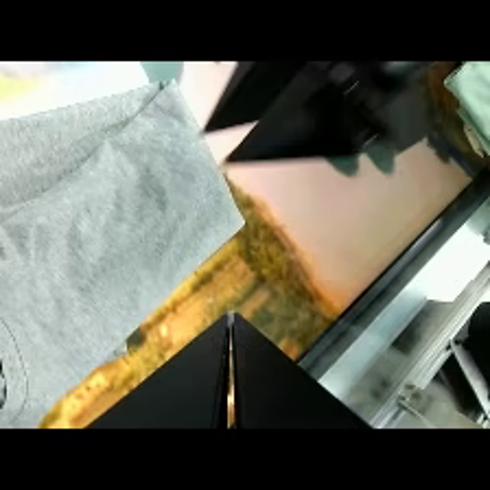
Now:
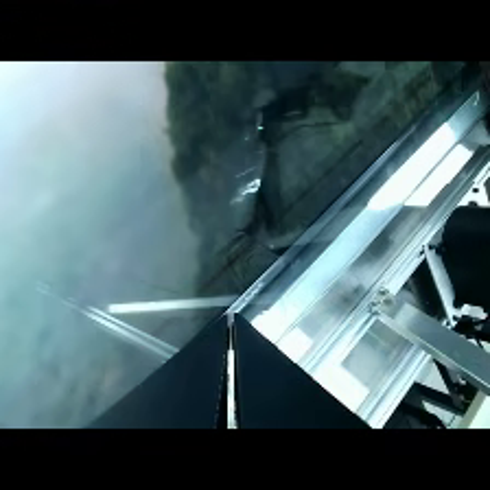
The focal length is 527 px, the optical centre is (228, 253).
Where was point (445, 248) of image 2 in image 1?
[472, 342]
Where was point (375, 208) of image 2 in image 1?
[399, 304]
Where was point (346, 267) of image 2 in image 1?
[374, 361]
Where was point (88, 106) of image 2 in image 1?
[134, 229]
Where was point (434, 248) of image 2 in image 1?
[460, 342]
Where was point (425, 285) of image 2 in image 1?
[457, 379]
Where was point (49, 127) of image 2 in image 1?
[102, 248]
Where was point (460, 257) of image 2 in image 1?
[488, 351]
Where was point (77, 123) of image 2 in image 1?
[125, 243]
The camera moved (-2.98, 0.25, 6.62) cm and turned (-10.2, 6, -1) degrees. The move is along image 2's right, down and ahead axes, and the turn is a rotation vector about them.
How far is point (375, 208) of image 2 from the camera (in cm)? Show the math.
Match in image 1: (399, 304)
Lens distortion: small
Corrected for the turn = (399, 304) rotated by (10.2, -6, 1) degrees = (339, 212)
Disparity in x = 339 − 375 = -36 px
Pixels from centre = 339 − 228 = 111 px
Depth = (focal length × move right − pixels from centre × move ahead) ÷ disparity = (527 × (-2.98) − 111 × 6.62) ÷ (-36) = (-1570.46 − 734.82) ÷ (-36) = -2305.28 ÷ (-36) = 64.0 cm
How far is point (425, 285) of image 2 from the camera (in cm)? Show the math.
Match in image 1: (457, 379)
Lens distortion: small
Corrected for the turn = (457, 379) rotated by (10.2, -6, 1) degrees = (388, 283)
Disparity in x = 388 − 425 = -37 px
Pixels from centre = 388 − 228 = 160 px
Depth = (focal length × move right − pixels from centre × move ahead) ÷ disparity = (527 × (-2.98) − 160 × 6.62) ÷ (-37) = (-1570.46 − 1059.2) ÷ (-37) = -2629.66 ÷ (-37) = 71.1 cm
